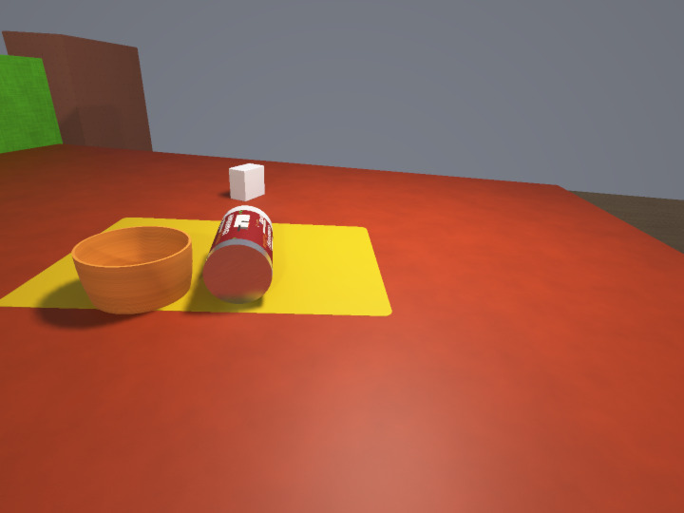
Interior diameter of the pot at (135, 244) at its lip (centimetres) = 10.5
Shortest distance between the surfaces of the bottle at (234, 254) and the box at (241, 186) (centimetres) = 19.5
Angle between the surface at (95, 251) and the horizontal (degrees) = 87
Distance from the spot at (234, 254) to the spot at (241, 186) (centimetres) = 38.8
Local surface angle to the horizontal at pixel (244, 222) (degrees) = 6
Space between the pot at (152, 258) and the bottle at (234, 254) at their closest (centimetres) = 1.8
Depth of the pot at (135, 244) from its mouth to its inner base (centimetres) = 5.3
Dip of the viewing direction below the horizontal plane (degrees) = 25
